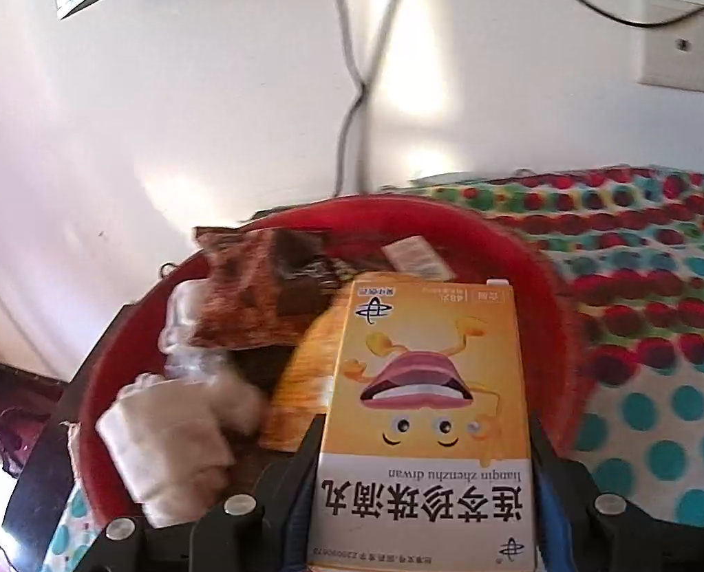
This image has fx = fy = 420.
From where this photo was taken, how far away is the point at column 435, row 69? [cm] Tell me briefly.
33.6cm or so.
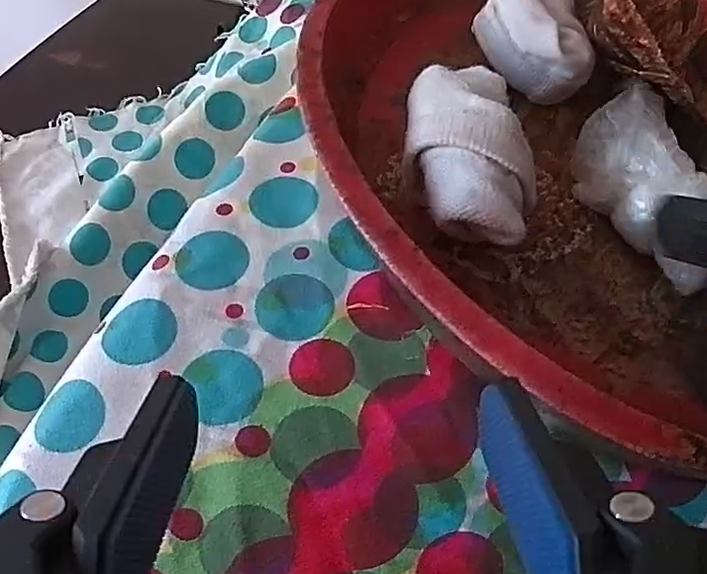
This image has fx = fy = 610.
From where this photo was taken, how far away is the point at column 7, row 240? [cm] Tell me briefly.
36.8cm or so.
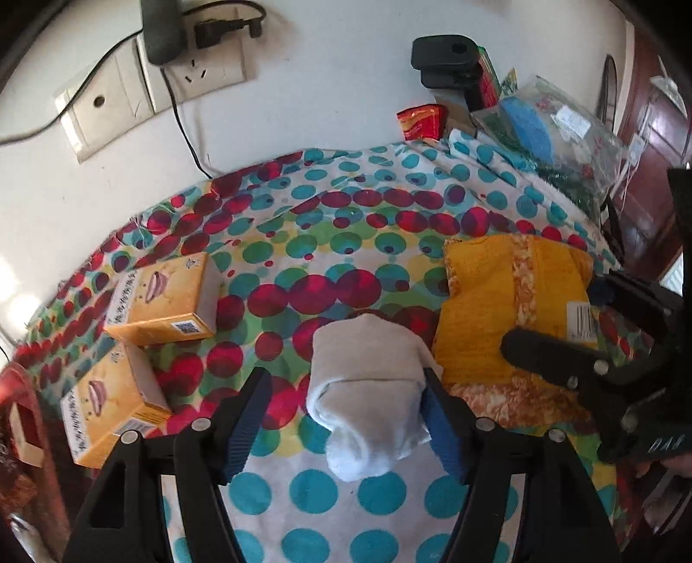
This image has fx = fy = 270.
From where this photo was taken, how far away is the point at column 517, row 399? [cm] Tell me briefly.
10.0cm or so.
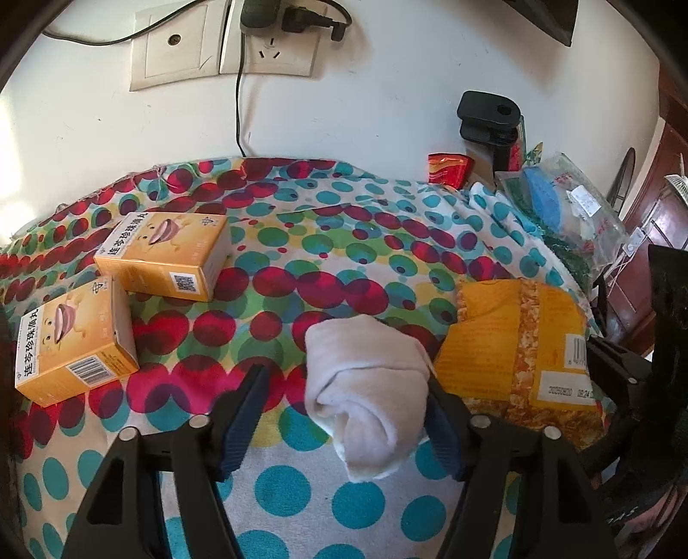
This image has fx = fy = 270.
From where this photo was taken, how far away is the point at column 447, row 297? [cm] Tell me briefly.
18.7cm or so.
